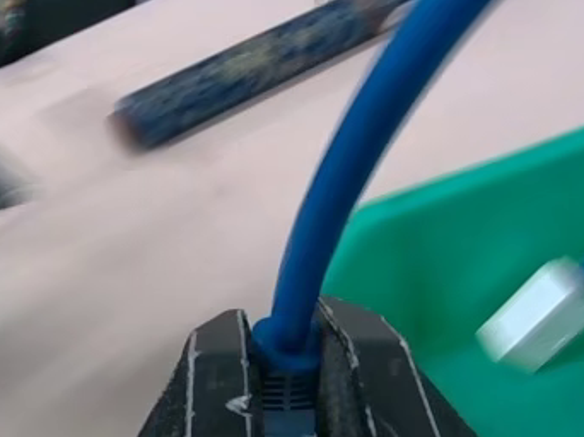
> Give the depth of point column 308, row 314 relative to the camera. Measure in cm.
The z-distance from the camera to point column 308, row 314 is 8.3 centimeters.
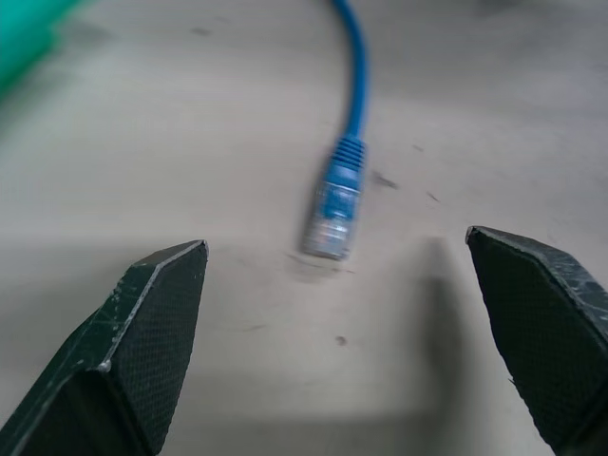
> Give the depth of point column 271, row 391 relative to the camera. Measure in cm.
The z-distance from the camera to point column 271, row 391 is 8.9 centimeters.
